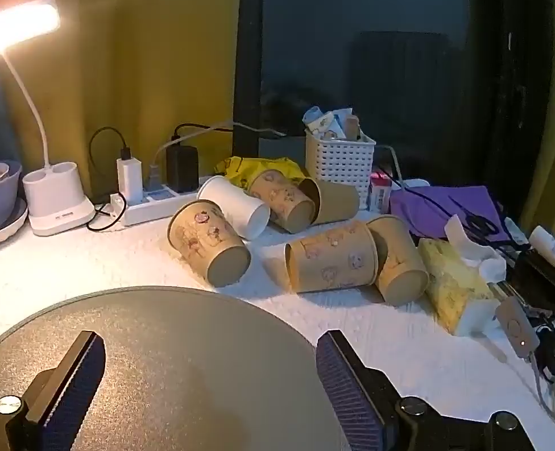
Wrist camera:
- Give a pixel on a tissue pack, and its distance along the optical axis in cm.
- (454,290), 32.5 centimetres
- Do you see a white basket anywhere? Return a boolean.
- True
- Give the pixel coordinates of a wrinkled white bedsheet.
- No wrinkled white bedsheet in view
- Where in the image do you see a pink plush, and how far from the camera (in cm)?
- Not visible
